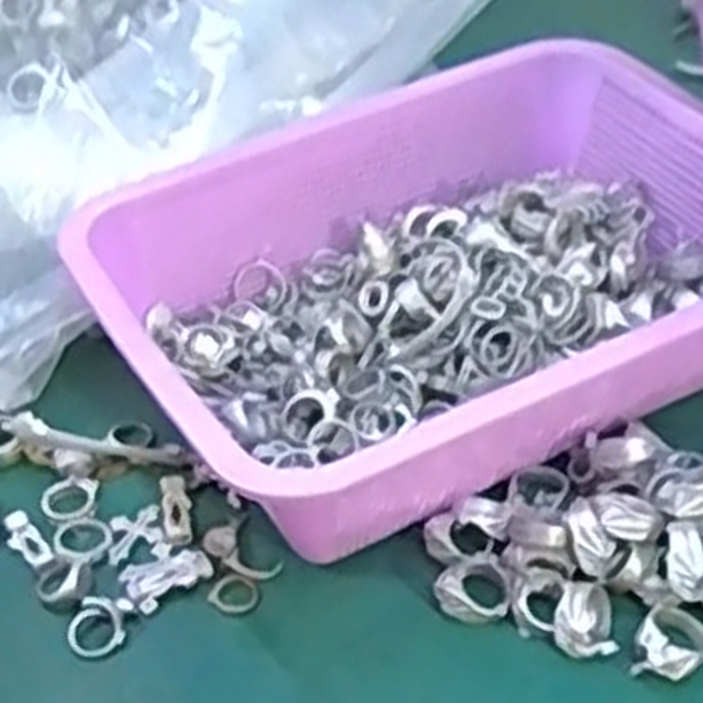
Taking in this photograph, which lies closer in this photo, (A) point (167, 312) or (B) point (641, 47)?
(A) point (167, 312)

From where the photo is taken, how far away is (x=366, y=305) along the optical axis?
57.5 cm

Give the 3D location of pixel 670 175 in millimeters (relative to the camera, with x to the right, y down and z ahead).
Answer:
(153, -82, 604)

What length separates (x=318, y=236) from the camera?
61.7 centimetres

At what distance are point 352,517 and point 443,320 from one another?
4.64 inches

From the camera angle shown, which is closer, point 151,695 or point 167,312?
point 151,695

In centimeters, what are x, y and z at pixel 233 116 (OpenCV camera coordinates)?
(-5.8, -11.1, 60.8)

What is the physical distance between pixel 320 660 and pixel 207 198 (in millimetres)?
234

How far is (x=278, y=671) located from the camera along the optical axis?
0.452m

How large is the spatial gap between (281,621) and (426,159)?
268 mm

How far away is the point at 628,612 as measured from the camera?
456 millimetres

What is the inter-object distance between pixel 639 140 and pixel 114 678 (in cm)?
36.6

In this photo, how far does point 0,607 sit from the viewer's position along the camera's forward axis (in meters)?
0.481

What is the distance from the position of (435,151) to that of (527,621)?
270 millimetres

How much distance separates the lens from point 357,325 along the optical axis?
1.839 feet

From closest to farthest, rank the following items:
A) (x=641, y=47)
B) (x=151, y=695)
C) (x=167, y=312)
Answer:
1. (x=151, y=695)
2. (x=167, y=312)
3. (x=641, y=47)

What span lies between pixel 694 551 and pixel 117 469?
0.823 feet

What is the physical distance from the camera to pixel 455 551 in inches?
18.87

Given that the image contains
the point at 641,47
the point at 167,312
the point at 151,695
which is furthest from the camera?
the point at 641,47

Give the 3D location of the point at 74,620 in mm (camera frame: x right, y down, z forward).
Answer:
(-110, 107, 469)

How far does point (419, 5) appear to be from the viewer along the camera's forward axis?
66.4 centimetres

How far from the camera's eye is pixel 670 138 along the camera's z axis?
0.606 metres
